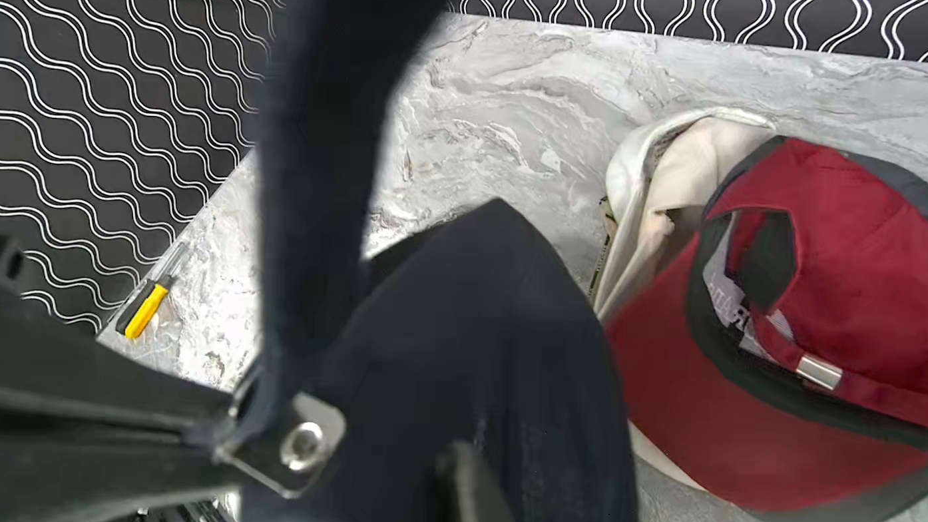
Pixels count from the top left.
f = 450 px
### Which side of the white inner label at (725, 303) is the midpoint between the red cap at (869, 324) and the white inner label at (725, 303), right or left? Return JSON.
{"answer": "right"}

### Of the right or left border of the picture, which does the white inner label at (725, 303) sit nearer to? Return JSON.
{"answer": "right"}

